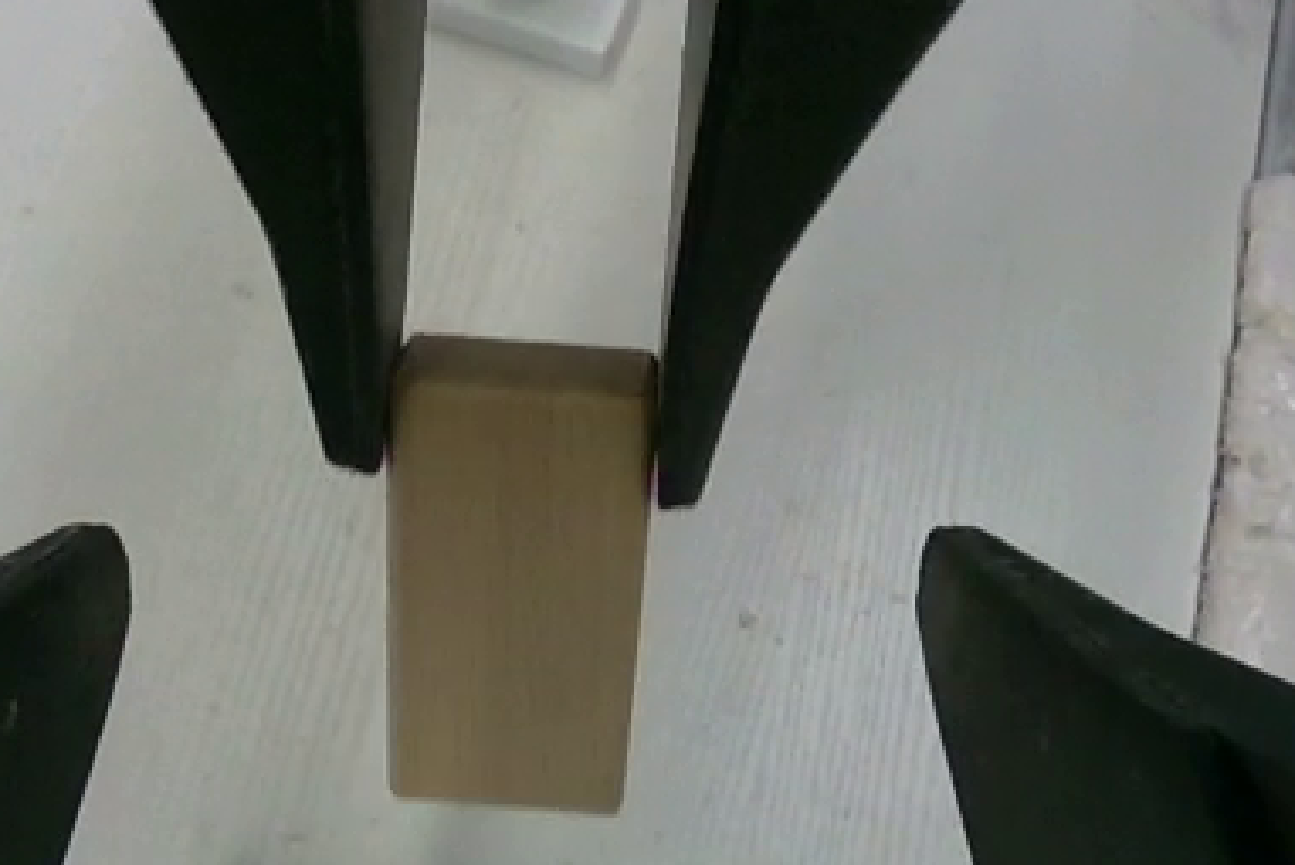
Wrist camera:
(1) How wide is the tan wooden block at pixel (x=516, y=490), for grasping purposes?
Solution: ~0.030 m
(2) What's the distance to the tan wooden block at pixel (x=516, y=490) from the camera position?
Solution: ~0.149 m
